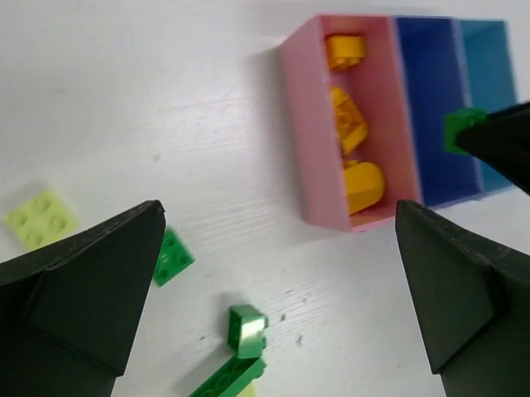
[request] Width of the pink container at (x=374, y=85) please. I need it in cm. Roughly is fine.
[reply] about 10 cm
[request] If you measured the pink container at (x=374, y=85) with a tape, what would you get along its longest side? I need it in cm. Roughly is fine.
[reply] about 17 cm
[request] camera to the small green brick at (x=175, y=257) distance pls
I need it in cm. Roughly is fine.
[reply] about 28 cm
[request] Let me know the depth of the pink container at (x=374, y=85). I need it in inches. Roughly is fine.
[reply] about 14 in
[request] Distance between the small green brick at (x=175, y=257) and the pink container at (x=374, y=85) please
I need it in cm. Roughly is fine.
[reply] about 22 cm
